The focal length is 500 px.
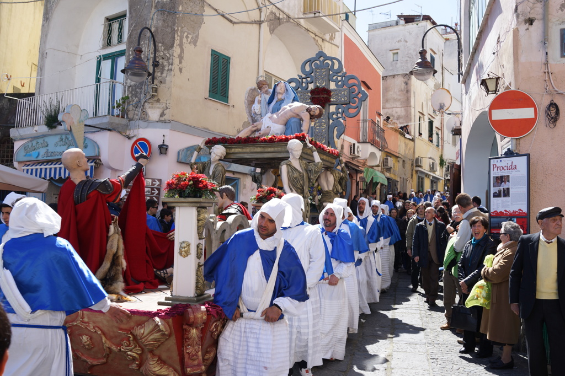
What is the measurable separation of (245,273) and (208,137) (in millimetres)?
10588

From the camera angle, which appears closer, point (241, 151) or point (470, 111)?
point (241, 151)

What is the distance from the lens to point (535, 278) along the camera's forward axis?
4.98 meters

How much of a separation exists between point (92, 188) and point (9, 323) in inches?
140

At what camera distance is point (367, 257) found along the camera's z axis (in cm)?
966

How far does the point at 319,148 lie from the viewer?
809 cm

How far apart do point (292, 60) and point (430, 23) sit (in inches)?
614

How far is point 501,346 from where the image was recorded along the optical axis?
678 centimetres

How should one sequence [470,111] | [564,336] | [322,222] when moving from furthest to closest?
[470,111] → [322,222] → [564,336]

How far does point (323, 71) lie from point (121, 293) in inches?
305

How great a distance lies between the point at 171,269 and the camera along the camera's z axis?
5.87m

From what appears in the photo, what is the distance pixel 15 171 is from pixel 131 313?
671cm

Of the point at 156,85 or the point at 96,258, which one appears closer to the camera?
the point at 96,258

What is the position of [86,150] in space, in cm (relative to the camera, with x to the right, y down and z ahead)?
(-531, -103, 1348)

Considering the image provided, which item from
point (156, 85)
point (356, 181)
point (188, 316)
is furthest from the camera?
point (356, 181)

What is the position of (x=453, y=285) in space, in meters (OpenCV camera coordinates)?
(2.63, 1.50, 7.64)

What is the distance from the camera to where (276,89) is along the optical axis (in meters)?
8.70

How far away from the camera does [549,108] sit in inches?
272

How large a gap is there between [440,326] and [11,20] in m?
19.1

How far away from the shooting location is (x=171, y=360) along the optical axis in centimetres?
411

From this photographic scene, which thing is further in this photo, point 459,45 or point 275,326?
point 459,45

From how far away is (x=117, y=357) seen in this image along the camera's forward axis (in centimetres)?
423

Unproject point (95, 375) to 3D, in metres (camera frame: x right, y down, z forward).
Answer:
(-1.65, 1.66, 4.38)
